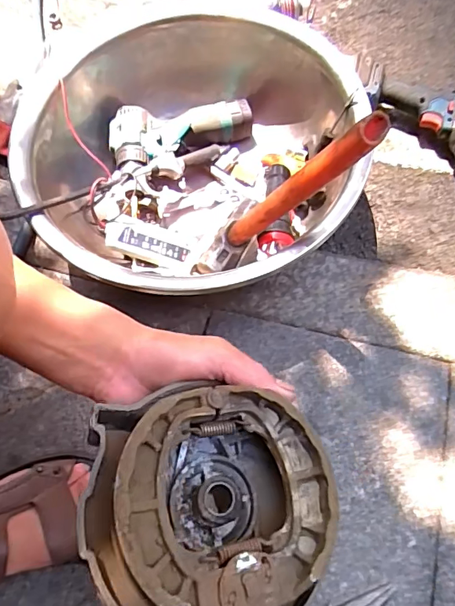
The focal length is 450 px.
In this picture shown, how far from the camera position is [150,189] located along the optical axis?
23.43 inches

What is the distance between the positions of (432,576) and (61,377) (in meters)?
0.414

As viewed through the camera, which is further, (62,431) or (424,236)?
(424,236)

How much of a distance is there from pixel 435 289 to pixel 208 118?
39.2 centimetres

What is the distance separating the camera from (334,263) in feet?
1.972

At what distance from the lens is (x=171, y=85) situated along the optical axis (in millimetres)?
690

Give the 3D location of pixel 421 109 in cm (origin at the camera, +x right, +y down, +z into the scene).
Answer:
(28.1, -28.0, 62.4)

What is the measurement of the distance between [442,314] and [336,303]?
0.134m

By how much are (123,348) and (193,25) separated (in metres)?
0.516

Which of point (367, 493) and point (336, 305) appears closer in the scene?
point (367, 493)

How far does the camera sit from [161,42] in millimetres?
632

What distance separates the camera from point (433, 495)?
1.593 feet

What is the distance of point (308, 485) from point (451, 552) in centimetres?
29.4

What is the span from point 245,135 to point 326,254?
8.68 inches

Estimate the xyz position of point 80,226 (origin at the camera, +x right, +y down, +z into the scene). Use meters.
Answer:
(-0.197, -0.104, 0.623)

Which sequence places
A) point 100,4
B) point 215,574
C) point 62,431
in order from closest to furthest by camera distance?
point 215,574, point 62,431, point 100,4

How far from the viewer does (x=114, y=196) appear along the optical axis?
2.140ft

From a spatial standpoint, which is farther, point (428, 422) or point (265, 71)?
point (265, 71)

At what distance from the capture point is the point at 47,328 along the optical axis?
12.50 inches

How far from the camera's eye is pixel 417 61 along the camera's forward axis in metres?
0.721

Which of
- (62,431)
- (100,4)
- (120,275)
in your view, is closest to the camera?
(120,275)

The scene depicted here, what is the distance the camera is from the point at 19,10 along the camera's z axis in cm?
86.8

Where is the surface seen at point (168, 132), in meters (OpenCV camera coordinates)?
(-0.082, -0.240, 0.632)
